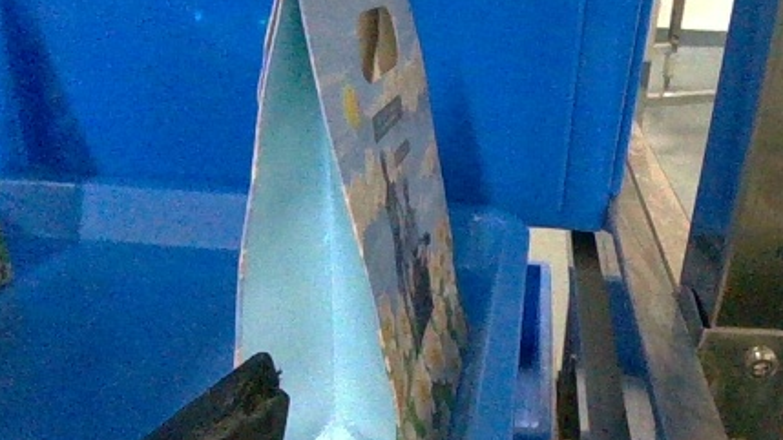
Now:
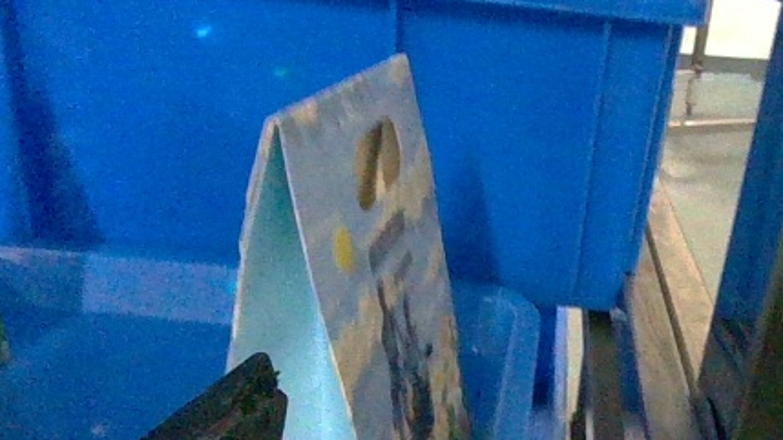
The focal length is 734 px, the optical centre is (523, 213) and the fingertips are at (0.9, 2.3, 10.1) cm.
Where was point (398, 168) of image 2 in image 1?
[395, 59]
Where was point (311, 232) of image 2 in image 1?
[324, 77]
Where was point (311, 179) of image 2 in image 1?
[323, 29]
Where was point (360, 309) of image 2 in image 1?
[367, 168]
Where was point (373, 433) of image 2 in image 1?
[382, 281]
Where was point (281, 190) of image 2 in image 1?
[297, 31]
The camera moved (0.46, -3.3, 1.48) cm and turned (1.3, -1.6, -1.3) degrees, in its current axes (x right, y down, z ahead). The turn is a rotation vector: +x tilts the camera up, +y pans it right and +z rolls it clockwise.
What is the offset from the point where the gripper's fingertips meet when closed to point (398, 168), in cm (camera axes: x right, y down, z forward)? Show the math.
Same point in image 1: (395, 59)
Lens distortion: small
With the camera's turn undone = (395, 59) rotated by (-1.3, 1.6, 1.3) degrees = (420, 74)
Disparity in y = 74 - 168 = -94 px
Pixels from centre = 74 - 213 = -139 px
Depth = (focal length * move down - pixels from centre * move ahead) / disparity = (734 * (-3.3) - (-139) * 1.48) / (-94) = (-2422.2 - (-205.72)) / (-94) = -2216.48 / (-94) = 23.6 cm
Right of the camera = (x - centre x) * depth / focal length = (398 - 523) * 23.6 / 734 = -4.0 cm
Down from the camera = (y - centre y) * depth / focal length = (168 - 213) * 23.6 / 734 = -1.4 cm
Offset = (right, down, depth) - fingertips = (-4.0, -1.4, 23.6) - (0.9, 2.3, 10.1) = (-4.9, -3.7, 13.5) cm
Between the fingers? no
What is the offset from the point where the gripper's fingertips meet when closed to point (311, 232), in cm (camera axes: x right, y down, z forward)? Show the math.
Same point in image 1: (324, 77)
Lens distortion: small
With the camera's turn undone = (324, 77) rotated by (-1.3, 1.6, 1.3) degrees = (349, 91)
Disparity in y = 91 - 232 = -141 px
Pixels from centre = 91 - 213 = -122 px
Depth = (focal length * move down - pixels from centre * move ahead) / disparity = (734 * (-3.3) - (-122) * 1.48) / (-141) = (-2422.2 - (-180.56)) / (-141) = -2241.64 / (-141) = 15.9 cm
Right of the camera = (x - centre x) * depth / focal length = (311 - 523) * 15.9 / 734 = -4.6 cm
Down from the camera = (y - centre y) * depth / focal length = (232 - 213) * 15.9 / 734 = 0.4 cm
Offset = (right, down, depth) - fingertips = (-4.6, 0.4, 15.9) - (0.9, 2.3, 10.1) = (-5.5, -1.9, 5.8) cm
Between the fingers? no
